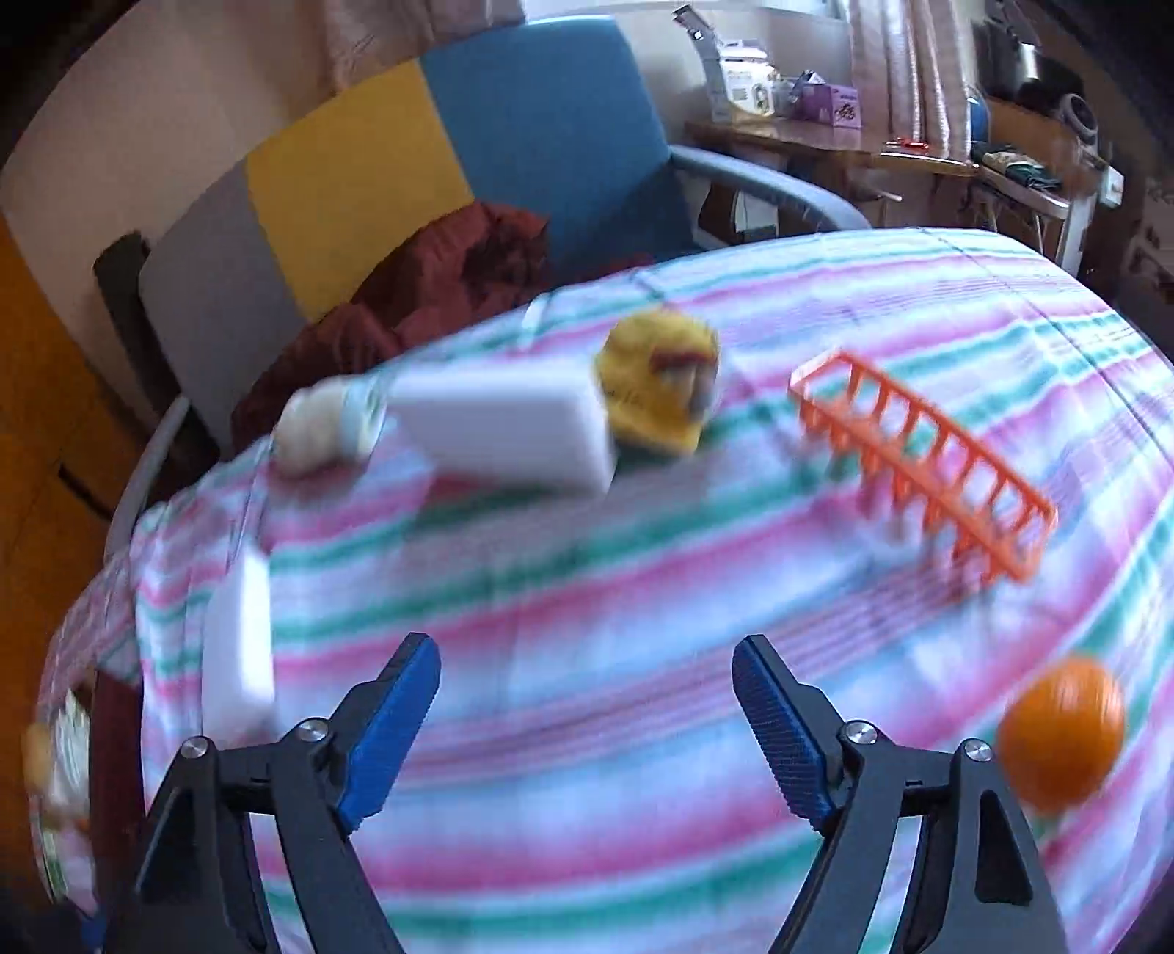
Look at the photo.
**To stop the yellow pouch from being pushed sideways into the white roll, which side of the yellow pouch should a stopper go on, left or right, as the camera sees it?**
left

**If this image had been mistakenly mirrored left-to-right, on which side of the yellow pouch would the white roll appear, left or right?**
right

